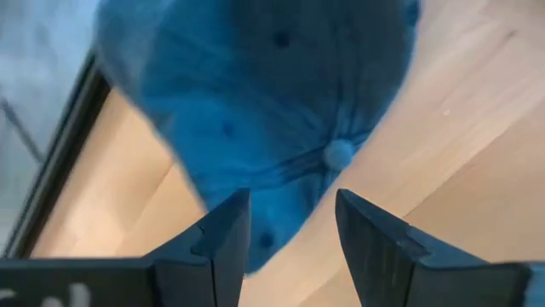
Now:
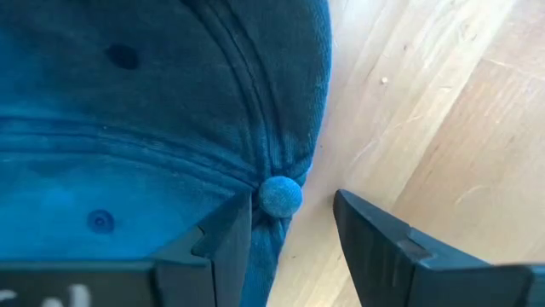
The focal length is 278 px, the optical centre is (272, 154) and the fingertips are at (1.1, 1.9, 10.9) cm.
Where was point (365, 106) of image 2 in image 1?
[427, 127]
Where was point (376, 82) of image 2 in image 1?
[439, 114]
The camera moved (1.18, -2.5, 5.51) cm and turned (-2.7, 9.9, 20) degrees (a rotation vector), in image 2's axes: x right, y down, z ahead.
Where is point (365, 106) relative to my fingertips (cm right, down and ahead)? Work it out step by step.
In image 1: (427, 127)
Lens distortion: small
Corrected for the turn = (427, 127) rotated by (2.7, -9.9, -20) degrees = (352, 76)
Parallax in y = 76 − 106 = -30 px
Pixels from centre = 76 − 154 = -78 px
Depth = (focal length × move down − pixels from centre × move ahead) ÷ parallax = (278 × (-2.5) − (-78) × 5.51) ÷ (-30) = (-695 − (-429.78)) ÷ (-30) = -265.22 ÷ (-30) = 8.8 cm
Right of the camera = (x − centre x) × depth ÷ focal length = (365 − 272) × 8.8 ÷ 278 = 2.9 cm
Down from the camera = (y − centre y) × depth ÷ focal length = (106 − 154) × 8.8 ÷ 278 = -1.5 cm
Offset = (right, down, depth) − fingertips = (2.9, -1.5, 8.8) − (1.1, 1.9, 10.9) = (1.8, -3.4, -2.1) cm
If I closed now, would that point be between the fingertips? no
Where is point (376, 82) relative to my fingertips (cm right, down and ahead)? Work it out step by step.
In image 1: (439, 114)
Lens distortion: small
Corrected for the turn = (439, 114) rotated by (2.7, -9.9, -20) degrees = (358, 61)
Parallax in y = 61 − 82 = -21 px
Pixels from centre = 61 − 154 = -93 px
Depth = (focal length × move down − pixels from centre × move ahead) ÷ parallax = (278 × (-2.5) − (-93) × 5.51) ÷ (-21) = (-695 − (-512.43)) ÷ (-21) = -182.57 ÷ (-21) = 8.7 cm
Right of the camera = (x − centre x) × depth ÷ focal length = (376 − 272) × 8.7 ÷ 278 = 3.3 cm
Down from the camera = (y − centre y) × depth ÷ focal length = (82 − 154) × 8.7 ÷ 278 = -2.3 cm
Offset = (right, down, depth) − fingertips = (3.3, -2.3, 8.7) − (1.1, 1.9, 10.9) = (2.2, -4.2, -2.2) cm
If I closed now, would that point be between the fingertips? no
